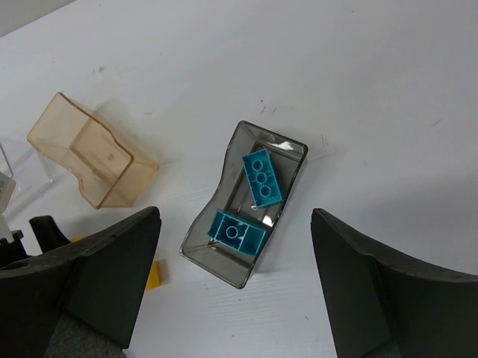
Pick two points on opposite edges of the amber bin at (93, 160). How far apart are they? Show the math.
Actual size ≈ 17.0 cm
Opposite edges: (41, 115), (139, 195)
Size in the image = √((139 - 41)² + (195 - 115)²) = 127 px
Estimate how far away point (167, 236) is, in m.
0.389
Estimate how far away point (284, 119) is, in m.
0.368
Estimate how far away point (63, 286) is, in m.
0.072
